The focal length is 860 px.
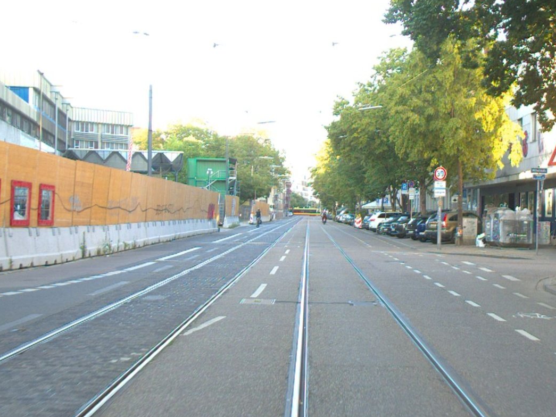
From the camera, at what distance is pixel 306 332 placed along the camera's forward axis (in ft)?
36.1

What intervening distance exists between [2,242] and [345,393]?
15.9 meters

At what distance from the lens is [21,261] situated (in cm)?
2219

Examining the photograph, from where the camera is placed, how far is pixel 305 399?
699cm

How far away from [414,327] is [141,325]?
3545mm

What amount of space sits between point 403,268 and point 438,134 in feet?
62.6

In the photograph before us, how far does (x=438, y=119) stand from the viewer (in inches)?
1547

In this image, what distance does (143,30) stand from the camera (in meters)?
21.7

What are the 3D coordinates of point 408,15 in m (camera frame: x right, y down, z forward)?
(2.59, -3.63, 16.89)

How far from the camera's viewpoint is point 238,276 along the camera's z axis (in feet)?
63.0

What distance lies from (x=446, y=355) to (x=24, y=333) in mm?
4941

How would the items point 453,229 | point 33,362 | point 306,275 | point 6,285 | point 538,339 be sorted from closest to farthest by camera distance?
point 33,362
point 538,339
point 6,285
point 306,275
point 453,229

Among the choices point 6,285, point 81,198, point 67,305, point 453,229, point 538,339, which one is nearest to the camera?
point 538,339

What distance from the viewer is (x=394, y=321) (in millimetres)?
11695

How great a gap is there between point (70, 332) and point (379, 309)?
4.93 metres

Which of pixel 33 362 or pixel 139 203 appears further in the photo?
pixel 139 203

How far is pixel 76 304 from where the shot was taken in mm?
13364

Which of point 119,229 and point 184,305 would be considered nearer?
point 184,305

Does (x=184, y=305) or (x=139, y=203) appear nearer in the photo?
(x=184, y=305)

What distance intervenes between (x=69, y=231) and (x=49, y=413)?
2113cm

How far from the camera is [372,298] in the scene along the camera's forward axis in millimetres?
14854

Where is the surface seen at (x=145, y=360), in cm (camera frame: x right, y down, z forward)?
(-130, 142, 852)

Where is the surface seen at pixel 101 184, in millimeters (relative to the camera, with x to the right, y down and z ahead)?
(-6181, -803, 30523)
